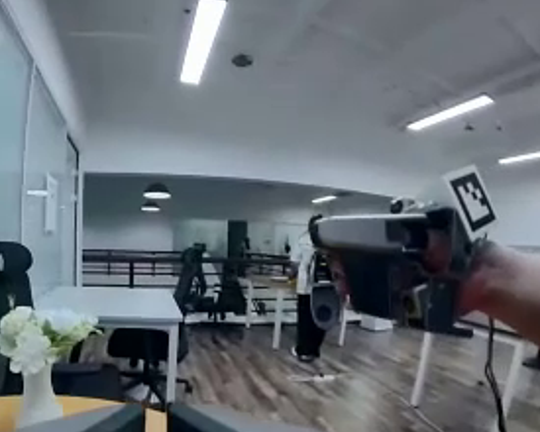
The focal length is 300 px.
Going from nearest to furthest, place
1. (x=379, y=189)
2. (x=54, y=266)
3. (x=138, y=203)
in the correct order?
1. (x=54, y=266)
2. (x=138, y=203)
3. (x=379, y=189)

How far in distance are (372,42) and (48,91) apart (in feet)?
12.005

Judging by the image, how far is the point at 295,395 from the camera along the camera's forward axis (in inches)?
87.96

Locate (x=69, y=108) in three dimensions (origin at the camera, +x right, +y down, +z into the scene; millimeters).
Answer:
(-1910, -1188, 2495)

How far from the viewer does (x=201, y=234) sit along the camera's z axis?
213.07 inches

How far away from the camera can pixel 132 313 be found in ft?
4.951

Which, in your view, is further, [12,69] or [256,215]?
[256,215]

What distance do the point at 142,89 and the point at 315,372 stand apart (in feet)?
13.389

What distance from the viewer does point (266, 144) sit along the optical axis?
4522 mm

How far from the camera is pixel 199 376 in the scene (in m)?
2.343

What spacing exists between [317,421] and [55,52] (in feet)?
11.618

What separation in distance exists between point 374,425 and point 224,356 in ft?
5.252

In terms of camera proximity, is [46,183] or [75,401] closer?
[75,401]

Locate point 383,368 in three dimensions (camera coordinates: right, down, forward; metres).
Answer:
(1.260, 1.483, 2.970)

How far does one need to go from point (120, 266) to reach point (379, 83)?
4.798 m

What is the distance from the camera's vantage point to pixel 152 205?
497.6cm

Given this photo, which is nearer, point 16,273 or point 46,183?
point 16,273

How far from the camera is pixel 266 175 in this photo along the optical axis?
4480 millimetres

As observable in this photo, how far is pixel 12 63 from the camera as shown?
3.814ft

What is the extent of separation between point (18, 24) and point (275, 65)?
130.15 inches

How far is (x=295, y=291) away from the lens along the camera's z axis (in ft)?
10.613

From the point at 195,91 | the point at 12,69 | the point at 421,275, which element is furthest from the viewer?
the point at 195,91

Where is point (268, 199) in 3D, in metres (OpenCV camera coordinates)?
(-0.032, -0.323, 6.005)
